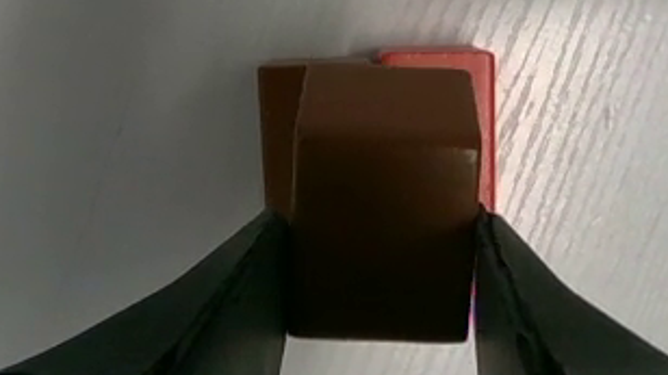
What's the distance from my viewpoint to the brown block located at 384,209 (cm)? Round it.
The brown block located at 384,209 sits about 14 cm away.
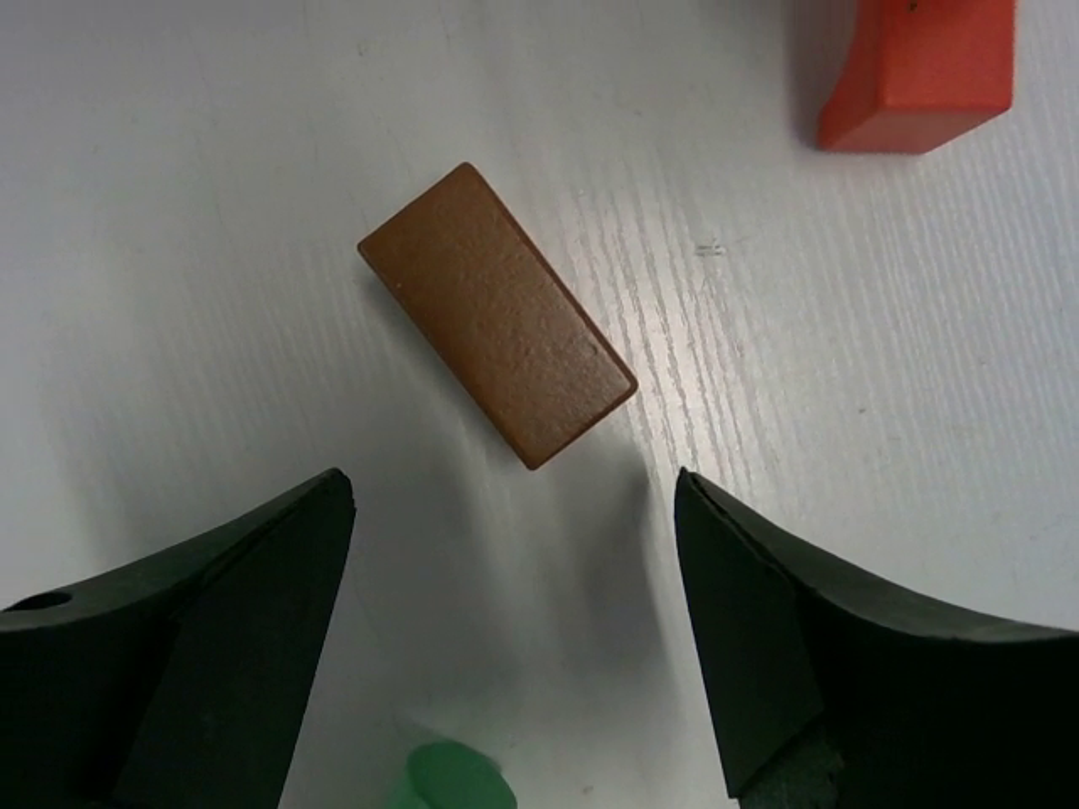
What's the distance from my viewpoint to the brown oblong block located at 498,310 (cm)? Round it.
The brown oblong block located at 498,310 sits about 14 cm away.
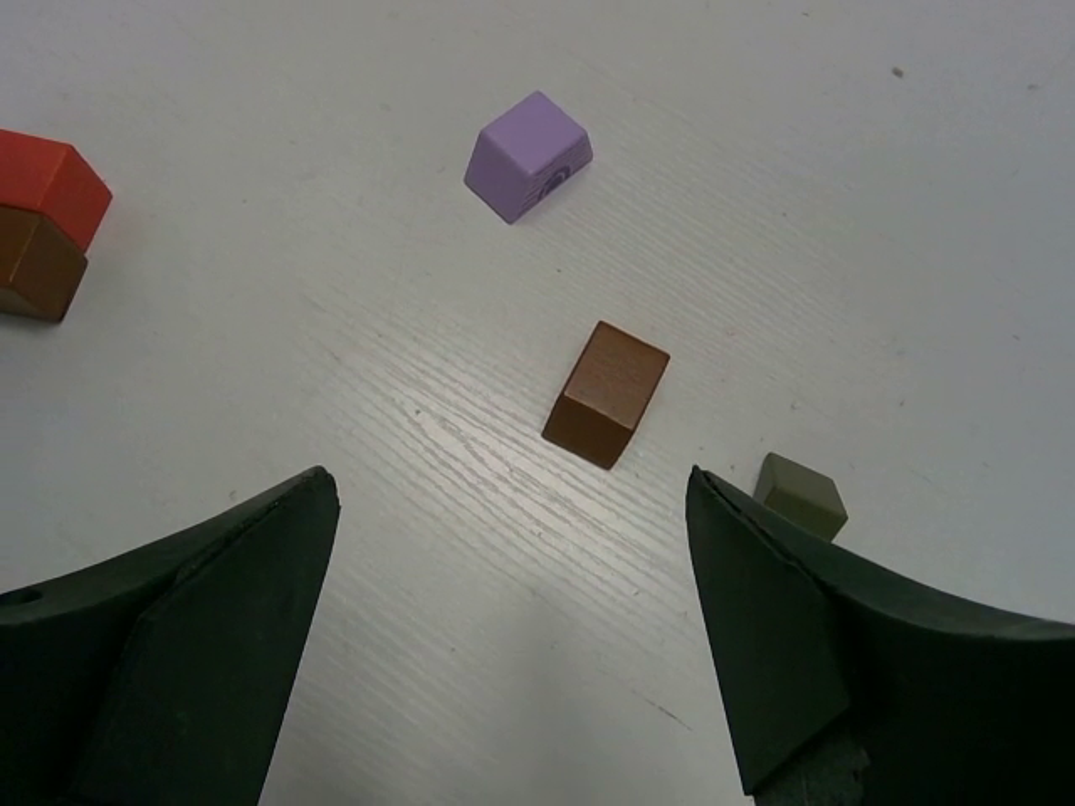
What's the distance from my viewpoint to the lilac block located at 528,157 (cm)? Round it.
The lilac block located at 528,157 sits about 26 cm away.
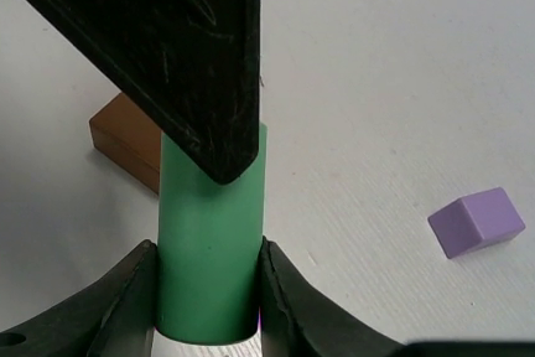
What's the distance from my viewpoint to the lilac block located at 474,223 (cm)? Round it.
The lilac block located at 474,223 sits about 29 cm away.
